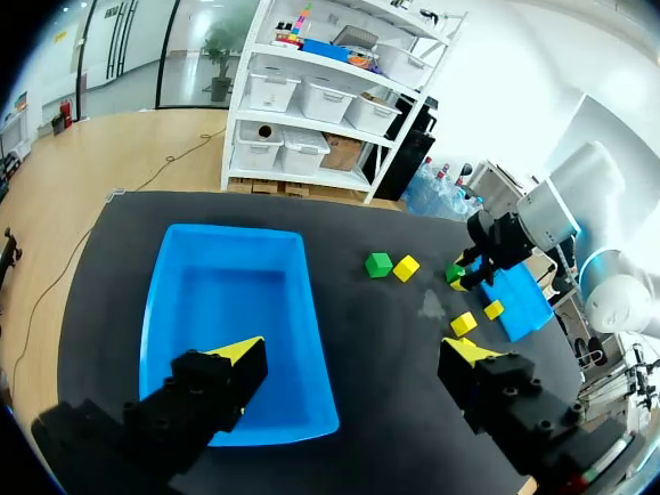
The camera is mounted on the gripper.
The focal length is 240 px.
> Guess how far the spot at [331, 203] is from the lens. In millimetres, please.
491 millimetres.
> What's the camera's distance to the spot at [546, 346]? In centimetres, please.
Somewhere near 41.2 centimetres.
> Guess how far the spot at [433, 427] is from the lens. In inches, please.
Its depth is about 9.2 inches.
